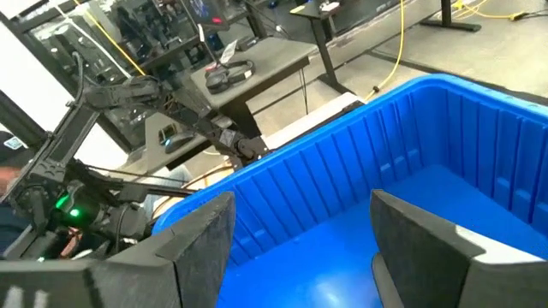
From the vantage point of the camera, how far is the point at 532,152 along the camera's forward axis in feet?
1.155

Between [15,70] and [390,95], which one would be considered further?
[15,70]

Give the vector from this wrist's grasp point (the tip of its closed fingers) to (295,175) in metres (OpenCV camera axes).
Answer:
(0.019, 0.020, 0.392)

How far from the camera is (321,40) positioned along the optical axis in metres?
2.691

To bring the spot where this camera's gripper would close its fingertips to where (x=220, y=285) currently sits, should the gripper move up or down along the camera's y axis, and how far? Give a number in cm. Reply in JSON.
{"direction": "down", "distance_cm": 2.3}

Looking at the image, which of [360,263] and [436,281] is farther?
[360,263]

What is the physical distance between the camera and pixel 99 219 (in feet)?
1.575

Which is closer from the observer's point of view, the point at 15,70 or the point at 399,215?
the point at 399,215

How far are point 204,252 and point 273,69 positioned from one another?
39.81 inches

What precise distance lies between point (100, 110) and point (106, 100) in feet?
0.071

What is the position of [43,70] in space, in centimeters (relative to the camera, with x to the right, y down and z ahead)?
(-251.6, -89.1, 291.5)

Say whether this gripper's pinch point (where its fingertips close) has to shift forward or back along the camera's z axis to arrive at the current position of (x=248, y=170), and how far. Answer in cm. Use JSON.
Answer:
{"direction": "forward", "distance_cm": 37.0}

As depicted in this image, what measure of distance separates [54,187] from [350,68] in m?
3.102

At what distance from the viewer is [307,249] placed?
0.550 meters

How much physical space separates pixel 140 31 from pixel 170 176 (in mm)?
3002

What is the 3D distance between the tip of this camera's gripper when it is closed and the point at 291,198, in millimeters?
421

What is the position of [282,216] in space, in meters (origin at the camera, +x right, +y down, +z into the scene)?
(0.006, 0.123, 0.544)

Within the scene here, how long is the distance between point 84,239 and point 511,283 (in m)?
0.580

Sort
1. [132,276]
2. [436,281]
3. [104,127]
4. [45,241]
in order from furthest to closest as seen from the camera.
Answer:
[104,127] > [45,241] > [436,281] > [132,276]

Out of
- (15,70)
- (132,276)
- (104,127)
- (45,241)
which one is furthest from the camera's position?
(104,127)

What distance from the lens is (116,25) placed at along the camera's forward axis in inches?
124.17

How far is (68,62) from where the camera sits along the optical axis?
10.236 feet

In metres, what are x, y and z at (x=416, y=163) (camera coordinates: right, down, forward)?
(0.279, 0.020, 0.562)

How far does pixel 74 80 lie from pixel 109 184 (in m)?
3.366

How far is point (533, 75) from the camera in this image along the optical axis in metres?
1.923

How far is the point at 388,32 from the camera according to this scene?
3460 mm

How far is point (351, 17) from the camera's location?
388.0 centimetres
